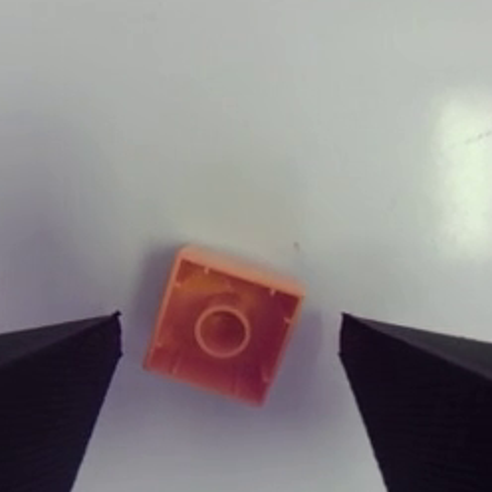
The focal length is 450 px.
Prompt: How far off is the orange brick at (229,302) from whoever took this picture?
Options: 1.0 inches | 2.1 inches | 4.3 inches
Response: 4.3 inches

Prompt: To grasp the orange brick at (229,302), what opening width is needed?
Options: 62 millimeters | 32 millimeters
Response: 32 millimeters

